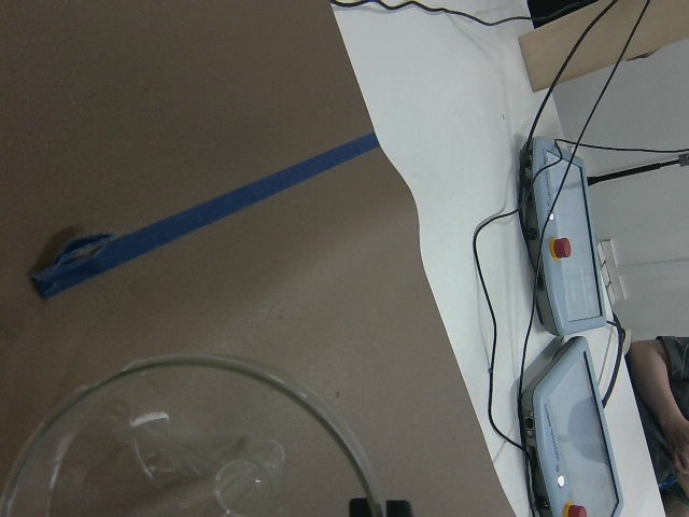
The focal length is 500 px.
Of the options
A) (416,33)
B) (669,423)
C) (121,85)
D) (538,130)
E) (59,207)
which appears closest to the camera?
(59,207)

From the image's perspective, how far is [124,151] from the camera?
8.34 inches

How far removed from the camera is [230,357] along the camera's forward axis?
0.235 meters

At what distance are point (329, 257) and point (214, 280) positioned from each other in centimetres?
7.8

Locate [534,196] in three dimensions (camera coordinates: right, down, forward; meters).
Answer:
(0.271, -0.091, 0.712)

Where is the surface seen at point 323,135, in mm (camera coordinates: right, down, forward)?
(-13, -75, 301)

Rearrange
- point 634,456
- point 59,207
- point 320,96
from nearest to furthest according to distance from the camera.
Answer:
point 59,207, point 320,96, point 634,456

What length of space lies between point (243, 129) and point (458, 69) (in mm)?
467

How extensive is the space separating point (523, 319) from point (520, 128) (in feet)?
0.957

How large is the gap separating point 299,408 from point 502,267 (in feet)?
1.557

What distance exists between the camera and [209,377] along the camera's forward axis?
0.225 metres

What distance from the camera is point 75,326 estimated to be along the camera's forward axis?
190 mm

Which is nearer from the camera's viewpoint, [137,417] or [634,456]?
[137,417]

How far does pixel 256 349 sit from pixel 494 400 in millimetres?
446

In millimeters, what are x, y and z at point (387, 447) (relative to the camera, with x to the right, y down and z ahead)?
(26, 115, 307)

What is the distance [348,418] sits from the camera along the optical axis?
11.26 inches

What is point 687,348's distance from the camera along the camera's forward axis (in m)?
1.383

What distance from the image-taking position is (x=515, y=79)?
771 mm

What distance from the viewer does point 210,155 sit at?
9.55 inches

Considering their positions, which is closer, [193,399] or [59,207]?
[59,207]

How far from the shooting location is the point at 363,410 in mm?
296

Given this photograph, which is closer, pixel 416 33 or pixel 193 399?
pixel 193 399

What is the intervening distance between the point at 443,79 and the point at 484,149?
0.115 m
